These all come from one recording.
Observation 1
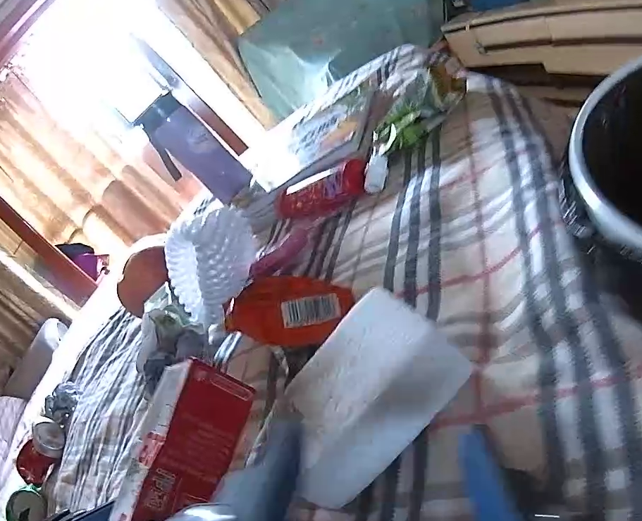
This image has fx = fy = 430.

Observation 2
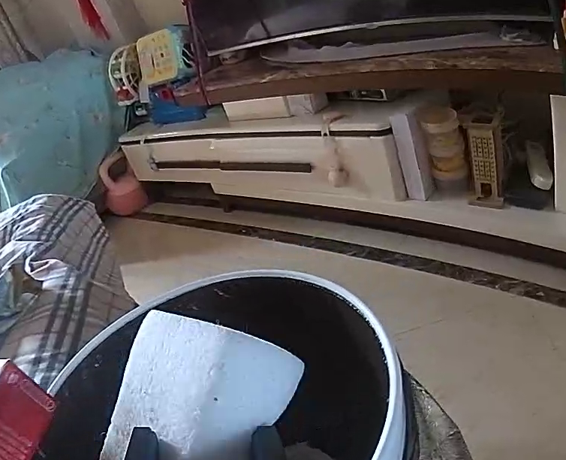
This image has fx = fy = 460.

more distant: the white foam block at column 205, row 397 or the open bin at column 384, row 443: The open bin
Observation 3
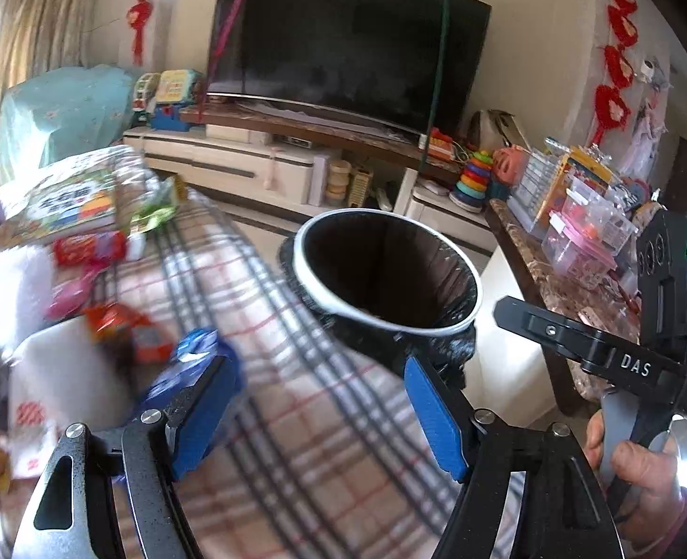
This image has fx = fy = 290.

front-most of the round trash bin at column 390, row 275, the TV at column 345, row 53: The round trash bin
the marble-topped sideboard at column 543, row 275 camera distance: 0.49 meters
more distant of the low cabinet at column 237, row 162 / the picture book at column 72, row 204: The low cabinet
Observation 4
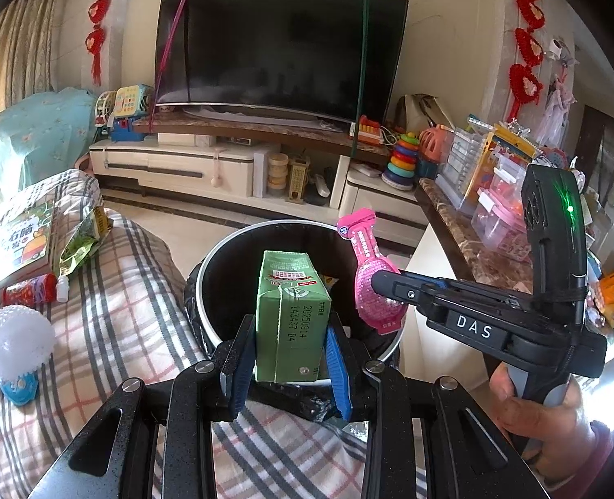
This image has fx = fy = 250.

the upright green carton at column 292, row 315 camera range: 0.10 meters
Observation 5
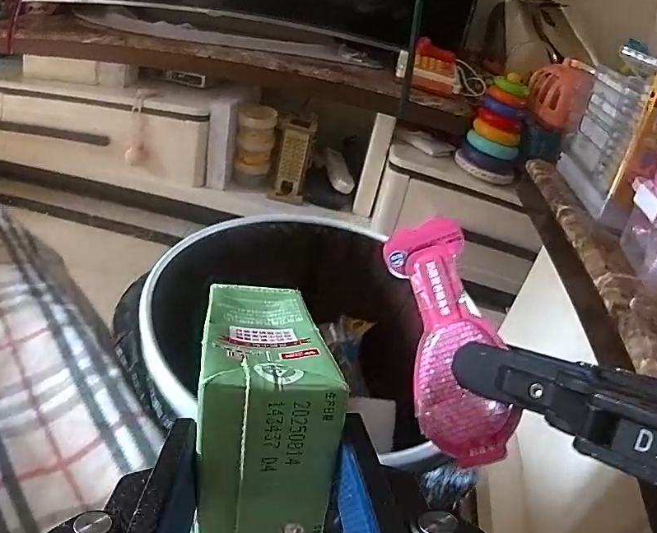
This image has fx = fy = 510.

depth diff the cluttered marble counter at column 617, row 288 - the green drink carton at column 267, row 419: 0.42 meters
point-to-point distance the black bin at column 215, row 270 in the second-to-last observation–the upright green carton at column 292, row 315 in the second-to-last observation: 0.16 meters
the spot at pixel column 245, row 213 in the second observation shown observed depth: 1.51 meters
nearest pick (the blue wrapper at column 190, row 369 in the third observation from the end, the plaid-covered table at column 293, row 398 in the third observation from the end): The blue wrapper
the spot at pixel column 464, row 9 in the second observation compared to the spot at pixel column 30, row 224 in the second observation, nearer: The spot at pixel column 30, row 224 in the second observation
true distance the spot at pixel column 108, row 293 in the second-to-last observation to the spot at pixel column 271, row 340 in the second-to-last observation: 0.20 meters
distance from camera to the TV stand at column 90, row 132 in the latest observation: 1.10 meters
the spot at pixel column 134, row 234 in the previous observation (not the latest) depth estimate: 0.28 meters
